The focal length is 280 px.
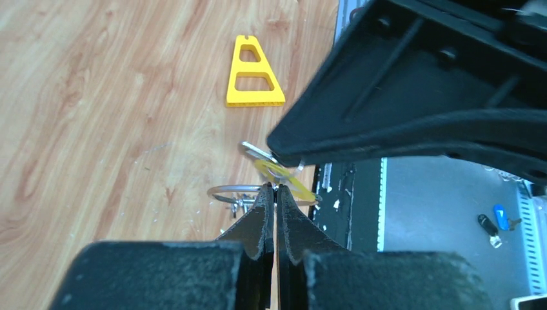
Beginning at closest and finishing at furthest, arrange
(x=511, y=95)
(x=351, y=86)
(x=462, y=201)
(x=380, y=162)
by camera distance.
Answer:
(x=511, y=95) → (x=351, y=86) → (x=380, y=162) → (x=462, y=201)

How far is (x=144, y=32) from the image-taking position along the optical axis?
0.429 m

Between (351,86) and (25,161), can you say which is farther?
(25,161)

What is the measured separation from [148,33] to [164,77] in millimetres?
80

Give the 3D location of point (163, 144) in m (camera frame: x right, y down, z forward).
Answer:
(-0.162, -0.019, 0.392)

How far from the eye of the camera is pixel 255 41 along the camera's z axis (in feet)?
1.557

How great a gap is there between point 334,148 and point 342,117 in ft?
0.046

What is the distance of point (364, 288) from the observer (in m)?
0.031

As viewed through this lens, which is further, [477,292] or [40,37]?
[40,37]

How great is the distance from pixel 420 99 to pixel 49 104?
0.437 m

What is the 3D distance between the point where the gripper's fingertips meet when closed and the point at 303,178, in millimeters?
298

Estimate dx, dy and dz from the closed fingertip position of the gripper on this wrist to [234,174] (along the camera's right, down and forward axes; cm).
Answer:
(-6.3, 0.7, 26.2)

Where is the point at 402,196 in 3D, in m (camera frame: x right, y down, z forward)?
(0.221, 0.068, 0.495)

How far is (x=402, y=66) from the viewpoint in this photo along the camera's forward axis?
11.4cm

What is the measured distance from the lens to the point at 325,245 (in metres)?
0.076

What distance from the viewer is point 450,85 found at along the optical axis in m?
0.107

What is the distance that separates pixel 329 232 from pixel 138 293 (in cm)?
42.7

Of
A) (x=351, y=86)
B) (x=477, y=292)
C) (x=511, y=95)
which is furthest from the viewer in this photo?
(x=351, y=86)

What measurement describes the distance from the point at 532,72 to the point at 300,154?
0.275 ft

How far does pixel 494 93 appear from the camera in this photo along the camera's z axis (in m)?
0.098

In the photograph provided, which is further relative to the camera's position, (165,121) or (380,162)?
(380,162)

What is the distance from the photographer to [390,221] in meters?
0.471

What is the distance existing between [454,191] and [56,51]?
2.293ft

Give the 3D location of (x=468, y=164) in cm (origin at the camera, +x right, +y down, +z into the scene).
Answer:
(39.1, 1.4, 56.9)

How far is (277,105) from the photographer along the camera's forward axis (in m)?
0.466

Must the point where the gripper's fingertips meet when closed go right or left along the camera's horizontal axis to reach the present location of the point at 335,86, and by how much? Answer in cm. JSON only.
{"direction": "right", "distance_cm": 2.7}

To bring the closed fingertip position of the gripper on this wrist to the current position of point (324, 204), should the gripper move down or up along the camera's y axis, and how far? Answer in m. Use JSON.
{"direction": "down", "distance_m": 0.057}
